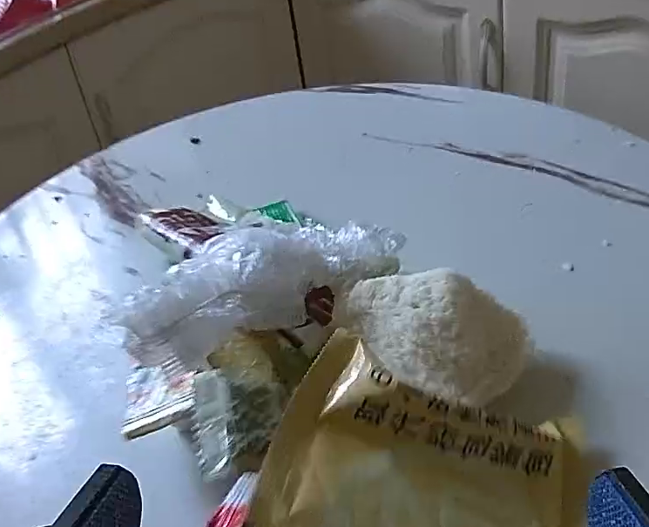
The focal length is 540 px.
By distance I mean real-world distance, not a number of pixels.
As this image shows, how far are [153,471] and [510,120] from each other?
306 millimetres

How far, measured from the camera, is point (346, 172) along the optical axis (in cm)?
31.6

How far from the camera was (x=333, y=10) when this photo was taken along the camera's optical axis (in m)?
0.855

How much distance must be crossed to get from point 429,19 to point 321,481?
0.787 metres

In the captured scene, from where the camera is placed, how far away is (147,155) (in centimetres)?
38.6

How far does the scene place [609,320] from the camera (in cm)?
19.6

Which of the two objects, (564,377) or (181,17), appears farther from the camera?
(181,17)

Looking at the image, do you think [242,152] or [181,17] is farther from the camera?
[181,17]

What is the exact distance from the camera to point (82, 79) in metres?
0.670

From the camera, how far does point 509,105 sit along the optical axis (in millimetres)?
363

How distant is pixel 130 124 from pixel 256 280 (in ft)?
2.224

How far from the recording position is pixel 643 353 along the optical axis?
17.9 cm

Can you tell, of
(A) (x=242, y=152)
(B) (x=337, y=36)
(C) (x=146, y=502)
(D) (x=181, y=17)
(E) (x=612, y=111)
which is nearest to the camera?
(C) (x=146, y=502)

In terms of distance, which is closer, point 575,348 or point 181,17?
point 575,348

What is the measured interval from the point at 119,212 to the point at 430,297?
23.2 centimetres

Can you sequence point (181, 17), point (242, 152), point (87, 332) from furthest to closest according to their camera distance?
point (181, 17) → point (242, 152) → point (87, 332)

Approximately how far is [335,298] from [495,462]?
0.255ft

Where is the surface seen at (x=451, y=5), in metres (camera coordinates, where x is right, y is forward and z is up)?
(0.182, 0.721, 0.390)

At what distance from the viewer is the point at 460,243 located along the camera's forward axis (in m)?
0.249

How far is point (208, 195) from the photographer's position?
32.2 centimetres

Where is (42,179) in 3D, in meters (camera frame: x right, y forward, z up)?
(-0.396, 0.675, 0.126)

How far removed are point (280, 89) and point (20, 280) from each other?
0.753m

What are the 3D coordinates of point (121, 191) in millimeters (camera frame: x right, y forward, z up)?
(-139, 348, 52)
